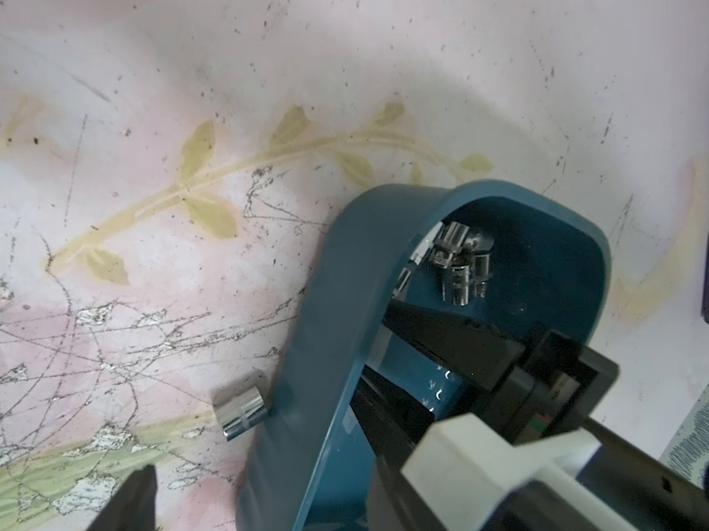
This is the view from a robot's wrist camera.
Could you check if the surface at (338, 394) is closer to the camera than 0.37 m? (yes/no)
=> yes
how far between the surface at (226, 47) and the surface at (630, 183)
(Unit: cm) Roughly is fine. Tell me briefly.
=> The surface at (630, 183) lies at a distance from the surface at (226, 47) of about 35 cm.
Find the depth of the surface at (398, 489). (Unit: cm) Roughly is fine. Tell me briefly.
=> Seen from the camera, the surface at (398, 489) lies at a depth of 9 cm.
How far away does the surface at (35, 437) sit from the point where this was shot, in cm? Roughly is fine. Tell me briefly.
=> The camera sees the surface at (35, 437) at a depth of 15 cm.
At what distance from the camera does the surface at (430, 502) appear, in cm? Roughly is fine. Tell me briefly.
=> From where the picture was taken, the surface at (430, 502) is about 10 cm away.
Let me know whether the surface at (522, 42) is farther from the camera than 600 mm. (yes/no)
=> no
